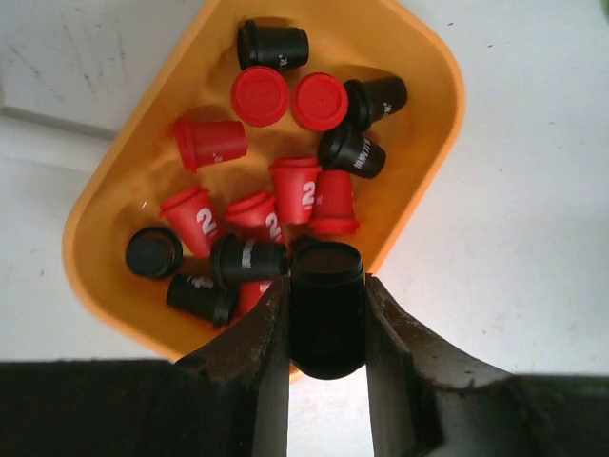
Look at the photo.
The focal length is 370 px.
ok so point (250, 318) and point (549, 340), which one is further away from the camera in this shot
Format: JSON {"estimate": "point (549, 340)"}
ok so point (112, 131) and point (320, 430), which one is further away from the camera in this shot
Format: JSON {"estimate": "point (320, 430)"}
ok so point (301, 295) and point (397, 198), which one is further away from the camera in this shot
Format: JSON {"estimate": "point (397, 198)"}
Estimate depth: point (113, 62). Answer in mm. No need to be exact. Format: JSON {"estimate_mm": 253}
